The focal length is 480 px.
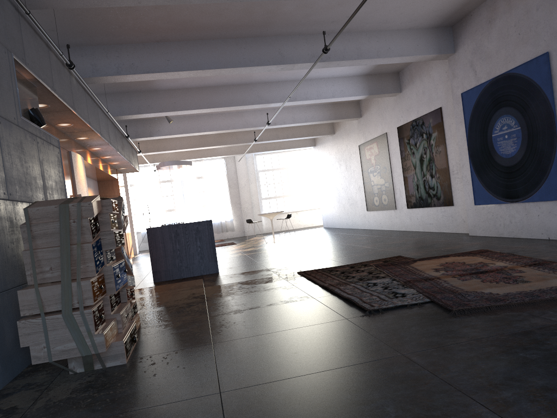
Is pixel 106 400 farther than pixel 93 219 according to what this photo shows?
No

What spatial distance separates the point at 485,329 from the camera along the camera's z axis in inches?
126

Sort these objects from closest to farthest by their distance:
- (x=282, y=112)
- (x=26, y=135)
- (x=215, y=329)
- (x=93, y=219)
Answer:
(x=93, y=219)
(x=215, y=329)
(x=26, y=135)
(x=282, y=112)

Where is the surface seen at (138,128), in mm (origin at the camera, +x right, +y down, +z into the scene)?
(-4469, -2540, 13400)

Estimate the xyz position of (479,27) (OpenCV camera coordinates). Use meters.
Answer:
(3.09, -3.29, 8.26)

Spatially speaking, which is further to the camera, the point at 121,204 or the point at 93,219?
the point at 121,204

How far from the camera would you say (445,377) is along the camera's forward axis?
2.47 metres

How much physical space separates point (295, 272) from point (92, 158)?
18.5ft

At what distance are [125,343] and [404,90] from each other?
32.5 ft

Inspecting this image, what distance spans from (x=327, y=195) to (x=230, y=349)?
16323 mm

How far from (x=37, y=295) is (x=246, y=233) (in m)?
19.2

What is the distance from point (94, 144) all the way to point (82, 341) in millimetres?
7045

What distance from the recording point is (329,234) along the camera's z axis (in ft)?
50.0

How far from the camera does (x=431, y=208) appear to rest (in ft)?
36.8

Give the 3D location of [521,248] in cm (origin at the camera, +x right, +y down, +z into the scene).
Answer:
(310, 40, 672)

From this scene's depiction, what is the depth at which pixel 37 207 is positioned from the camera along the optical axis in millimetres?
3471

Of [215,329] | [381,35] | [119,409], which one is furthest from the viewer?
[381,35]

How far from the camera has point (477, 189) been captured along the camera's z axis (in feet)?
29.2

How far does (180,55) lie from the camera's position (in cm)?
800

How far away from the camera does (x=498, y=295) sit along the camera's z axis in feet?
13.0

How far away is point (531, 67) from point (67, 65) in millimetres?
6597

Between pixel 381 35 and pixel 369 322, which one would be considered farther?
pixel 381 35

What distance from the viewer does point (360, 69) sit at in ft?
36.7
